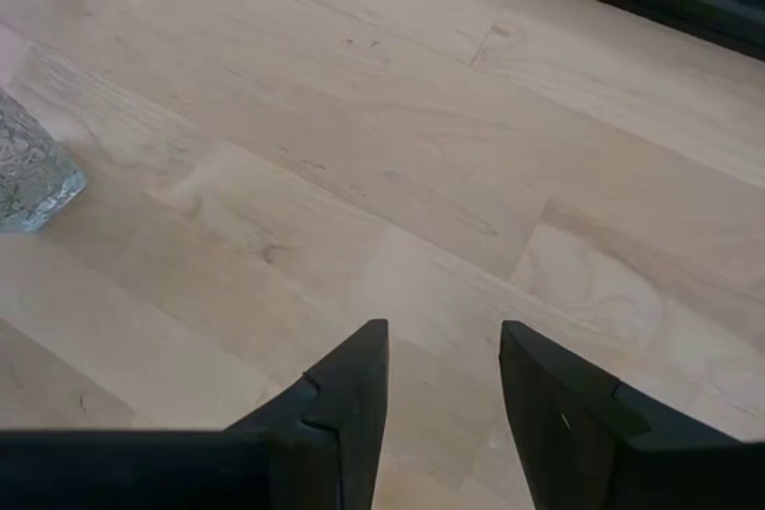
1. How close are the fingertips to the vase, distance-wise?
roughly 22.2cm
